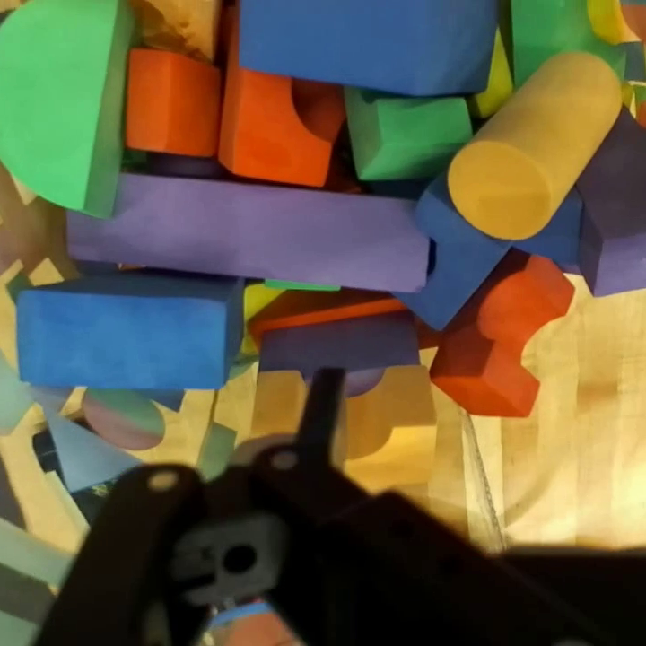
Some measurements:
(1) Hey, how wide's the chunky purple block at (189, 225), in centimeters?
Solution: 3.9
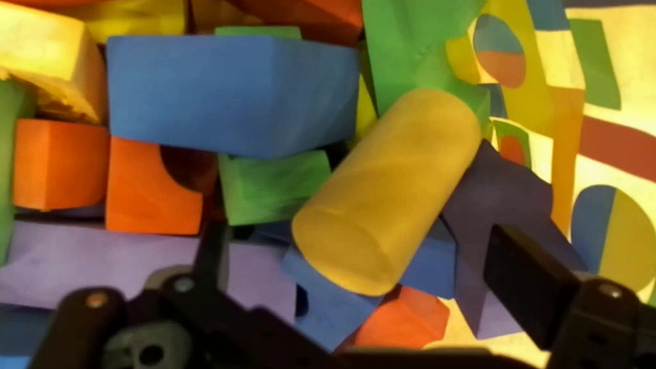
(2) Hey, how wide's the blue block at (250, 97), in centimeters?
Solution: 3.9
